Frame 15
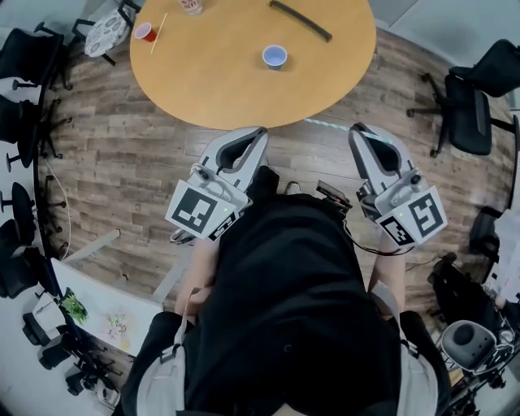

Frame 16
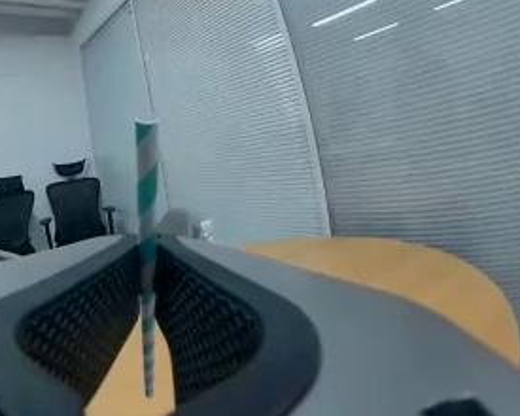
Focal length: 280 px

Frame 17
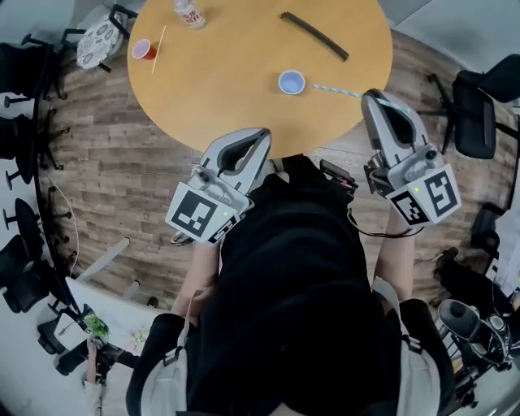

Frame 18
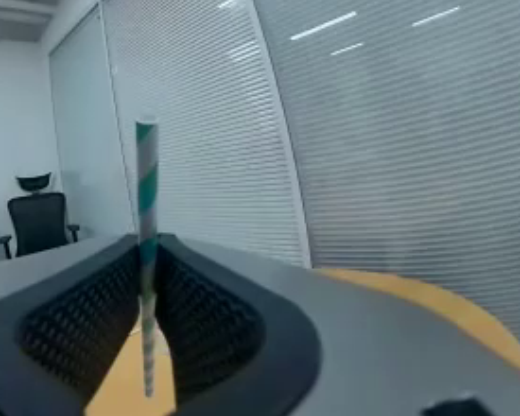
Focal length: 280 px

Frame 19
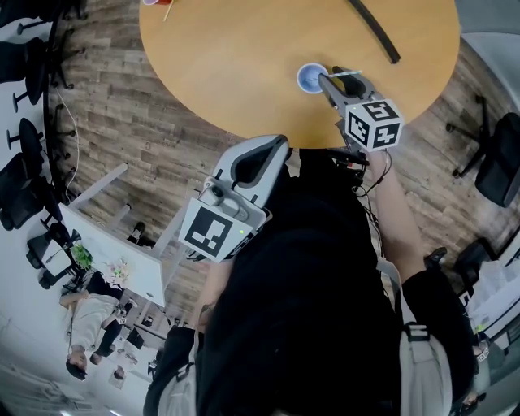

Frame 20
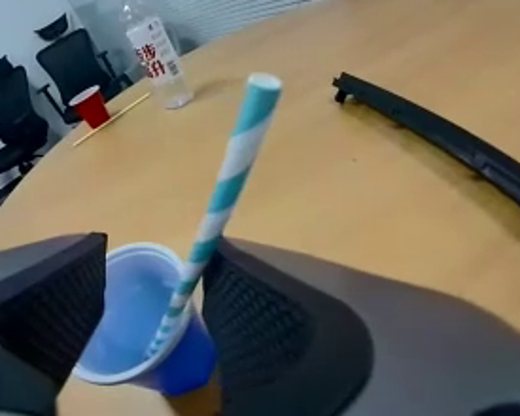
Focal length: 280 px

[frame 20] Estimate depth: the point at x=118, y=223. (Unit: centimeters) 30 centimetres.
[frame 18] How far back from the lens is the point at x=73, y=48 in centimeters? Approximately 173 centimetres.
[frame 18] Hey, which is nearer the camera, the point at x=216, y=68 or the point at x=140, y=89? The closer one is the point at x=216, y=68.
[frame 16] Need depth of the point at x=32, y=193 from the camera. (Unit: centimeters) It's roughly 204 centimetres from the lens.
